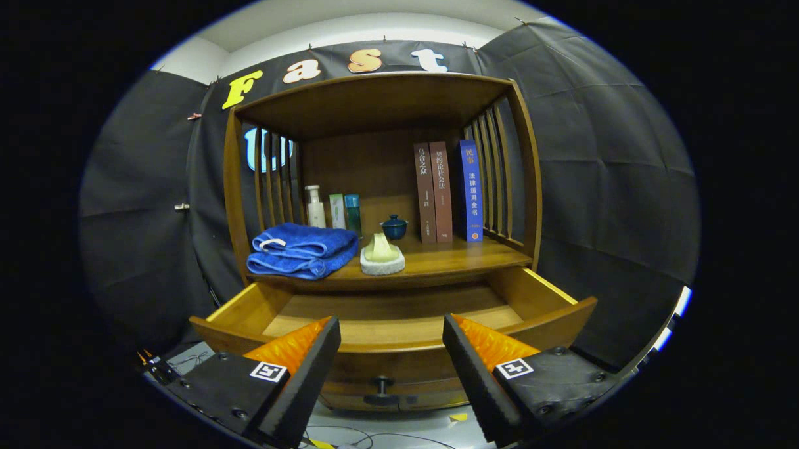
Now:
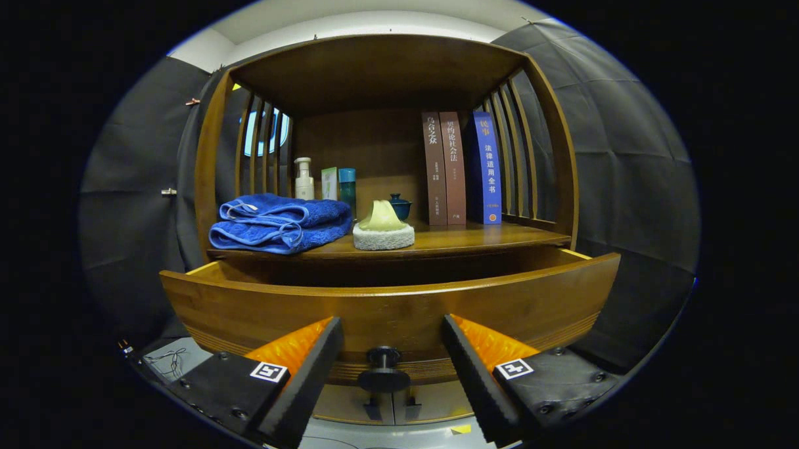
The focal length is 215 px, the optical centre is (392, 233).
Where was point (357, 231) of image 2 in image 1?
[363, 261]
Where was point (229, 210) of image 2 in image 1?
[262, 244]
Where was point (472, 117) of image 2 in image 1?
[458, 145]
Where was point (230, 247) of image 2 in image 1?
[266, 273]
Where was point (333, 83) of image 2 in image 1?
[332, 116]
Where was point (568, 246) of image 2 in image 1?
[530, 266]
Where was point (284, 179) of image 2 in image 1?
[296, 199]
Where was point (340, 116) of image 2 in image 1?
[341, 140]
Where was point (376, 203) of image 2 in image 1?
[376, 238]
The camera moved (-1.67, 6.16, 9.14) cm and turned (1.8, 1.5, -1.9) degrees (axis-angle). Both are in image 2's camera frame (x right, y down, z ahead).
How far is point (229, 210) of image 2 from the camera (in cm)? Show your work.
Same point in image 1: (262, 244)
Lens distortion: too large to triangulate
Depth by eye ~ 24.2 cm
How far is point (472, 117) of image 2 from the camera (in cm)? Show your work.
Same point in image 1: (458, 145)
Lens distortion: too large to triangulate
Depth by eye ~ 36.2 cm
